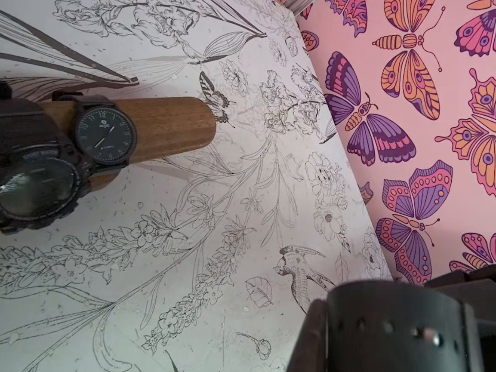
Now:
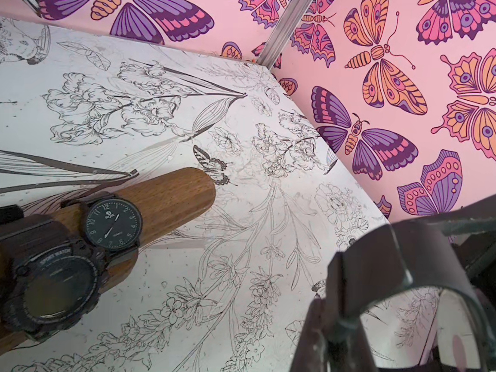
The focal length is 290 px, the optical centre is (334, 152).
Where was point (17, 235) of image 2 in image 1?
[2, 118]
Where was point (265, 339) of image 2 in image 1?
[225, 286]
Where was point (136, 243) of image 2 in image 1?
[125, 161]
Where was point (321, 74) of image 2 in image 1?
[346, 41]
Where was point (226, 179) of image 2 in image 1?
[224, 118]
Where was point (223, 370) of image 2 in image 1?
[179, 304]
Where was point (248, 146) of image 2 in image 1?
[255, 90]
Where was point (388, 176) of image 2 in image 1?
[379, 165]
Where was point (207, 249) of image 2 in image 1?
[191, 183]
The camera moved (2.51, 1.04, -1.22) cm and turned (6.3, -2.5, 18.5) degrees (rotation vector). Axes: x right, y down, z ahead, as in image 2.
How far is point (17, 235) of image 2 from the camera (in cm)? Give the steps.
Match in image 1: (2, 118)
Lens distortion: small
With the camera's turn undone = (2, 118) rotated by (-6.3, 2.5, -18.5) degrees = (37, 252)
Disparity in x = 37 − 17 = 20 px
Pixels from centre = 37 − 334 = -297 px
Depth = (focal length × move right − pixels from centre × move ahead) / disparity = (290 × 2.51 − (-297) × (-1.22)) / 20 = (727.9 − 362.34) / 20 = 365.56 / 20 = 18.3 cm
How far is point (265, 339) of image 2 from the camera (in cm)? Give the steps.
Match in image 1: (225, 286)
Lens distortion: small, but non-square pixels can throw off triangulation
Depth ≈ 33.5 cm
